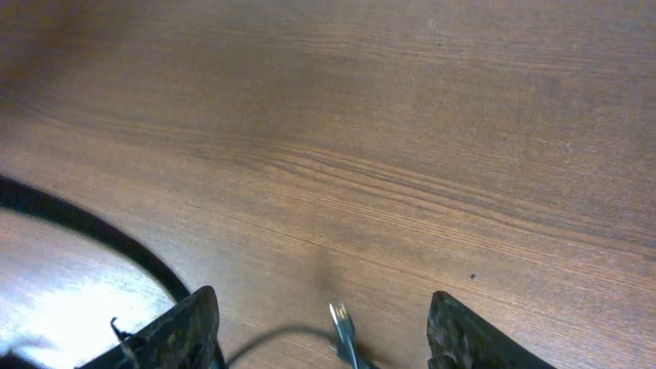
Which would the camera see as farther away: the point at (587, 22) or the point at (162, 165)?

Looks like the point at (162, 165).

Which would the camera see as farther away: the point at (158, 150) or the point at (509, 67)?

Looks like the point at (158, 150).

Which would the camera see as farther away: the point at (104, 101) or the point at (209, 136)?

Looks like the point at (104, 101).

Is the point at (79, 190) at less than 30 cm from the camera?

nope

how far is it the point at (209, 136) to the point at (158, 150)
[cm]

~7.9 cm

